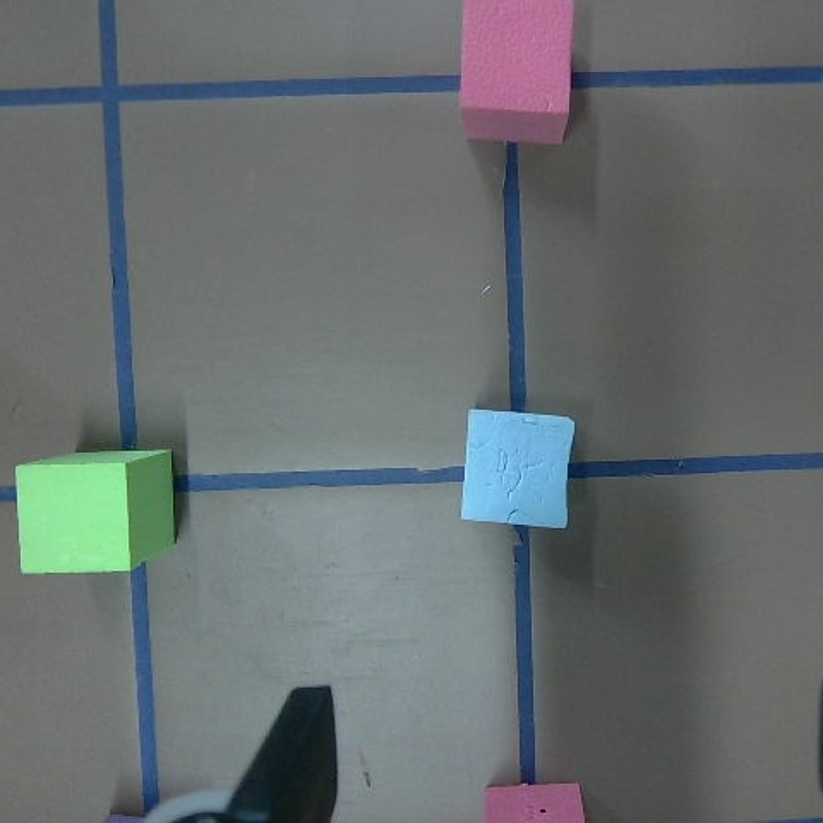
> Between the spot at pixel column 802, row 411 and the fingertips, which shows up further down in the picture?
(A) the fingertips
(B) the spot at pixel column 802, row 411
A
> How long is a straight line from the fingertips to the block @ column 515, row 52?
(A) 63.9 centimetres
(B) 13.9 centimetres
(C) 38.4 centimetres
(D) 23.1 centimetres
C
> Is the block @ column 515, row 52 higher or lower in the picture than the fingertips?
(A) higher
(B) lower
A
